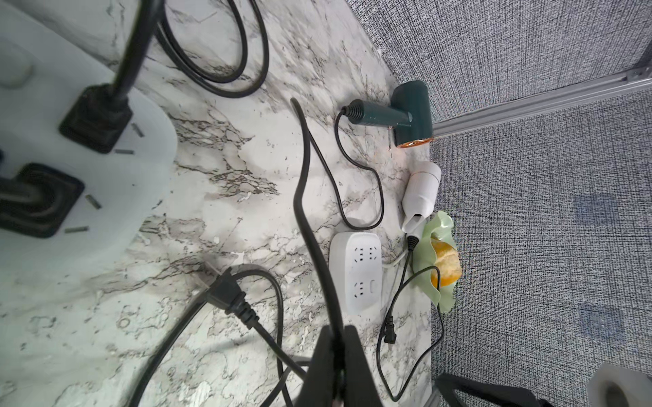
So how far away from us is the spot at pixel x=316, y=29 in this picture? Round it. roughly 12 in
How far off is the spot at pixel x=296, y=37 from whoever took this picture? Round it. roughly 11 in
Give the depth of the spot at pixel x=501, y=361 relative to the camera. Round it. roughly 23 in
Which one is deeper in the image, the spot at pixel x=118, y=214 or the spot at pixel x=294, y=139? the spot at pixel x=294, y=139
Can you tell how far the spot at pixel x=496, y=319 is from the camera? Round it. roughly 23 in
